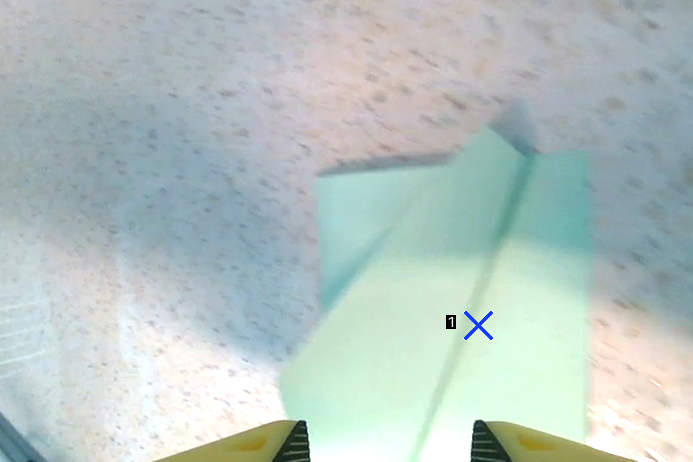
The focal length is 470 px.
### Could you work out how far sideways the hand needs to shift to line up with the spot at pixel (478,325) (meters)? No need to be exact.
0.03 m right.

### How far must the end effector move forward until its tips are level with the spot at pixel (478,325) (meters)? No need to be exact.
0.05 m.

